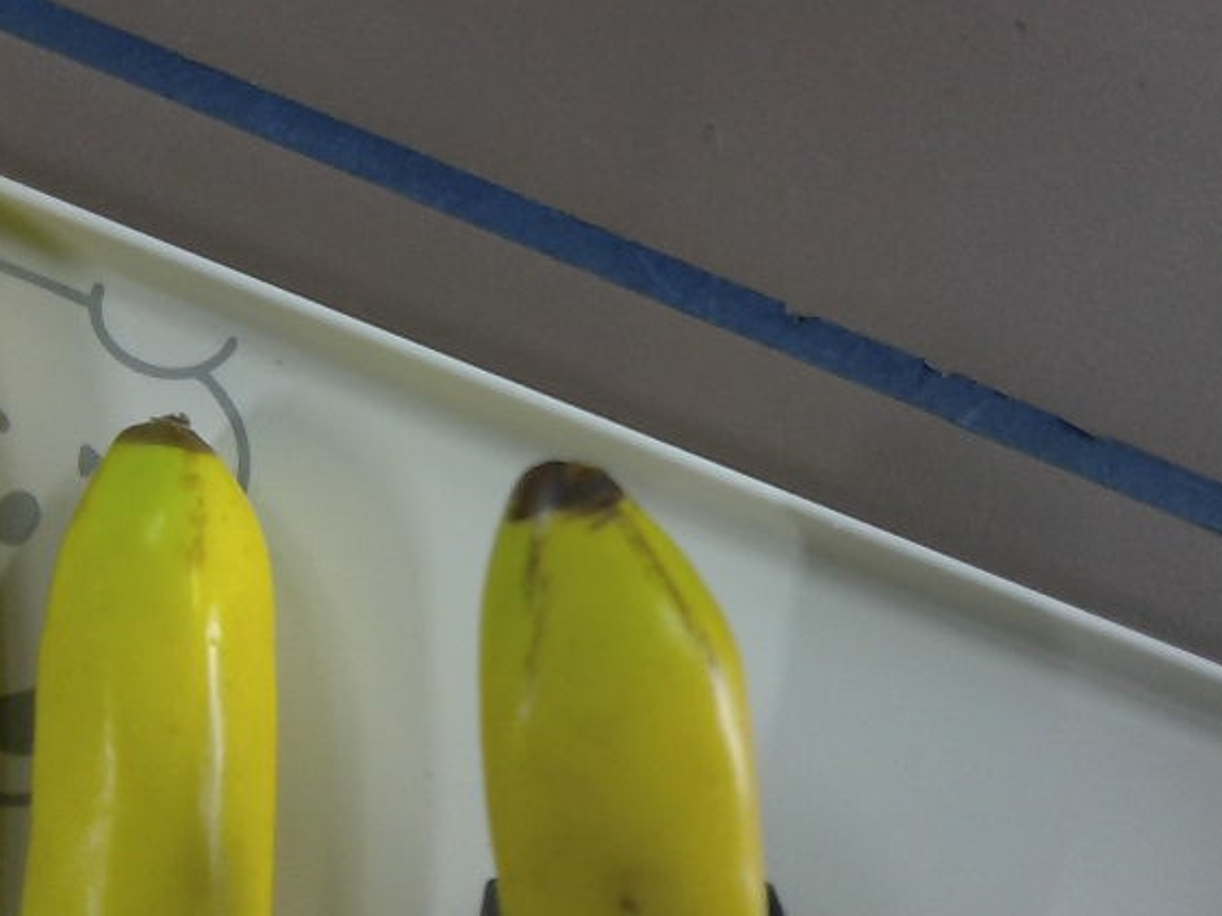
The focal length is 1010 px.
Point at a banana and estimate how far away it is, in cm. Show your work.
Position in the image: (153, 819)
Edge pixels: (40, 666), (274, 666)
Span in pixels = 274 - 40 = 234 px
Real span ≈ 3.8 cm
Distance = focal length · real span / span in pixels = 1010 · 3.8 / 234 = 16.4 cm
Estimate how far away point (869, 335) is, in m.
0.208
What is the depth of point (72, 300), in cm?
20.4
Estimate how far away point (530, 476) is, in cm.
14.2
